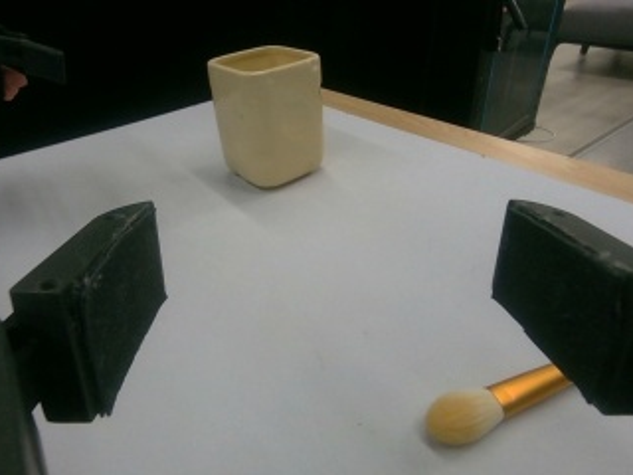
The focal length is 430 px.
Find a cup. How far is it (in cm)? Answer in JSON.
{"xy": [266, 78], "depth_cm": 34.8}
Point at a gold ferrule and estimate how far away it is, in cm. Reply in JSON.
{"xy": [527, 388], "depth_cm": 20.6}
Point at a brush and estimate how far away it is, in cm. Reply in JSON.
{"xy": [465, 412], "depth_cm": 19.4}
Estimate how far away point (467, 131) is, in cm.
55.4
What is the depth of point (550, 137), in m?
2.18
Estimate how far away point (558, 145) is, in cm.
210.3
